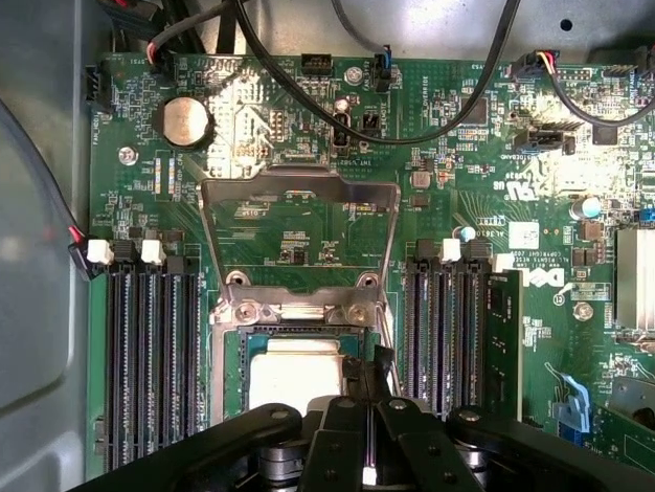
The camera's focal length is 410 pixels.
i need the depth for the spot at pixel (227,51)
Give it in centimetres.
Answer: 18.9 cm
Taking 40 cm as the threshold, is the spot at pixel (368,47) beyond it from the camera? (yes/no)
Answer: No
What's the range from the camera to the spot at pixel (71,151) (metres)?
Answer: 0.163 m
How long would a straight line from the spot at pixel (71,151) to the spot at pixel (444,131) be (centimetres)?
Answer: 14.7 cm
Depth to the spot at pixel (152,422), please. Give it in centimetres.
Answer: 16.8 cm
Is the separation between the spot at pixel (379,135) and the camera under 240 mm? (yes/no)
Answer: Yes
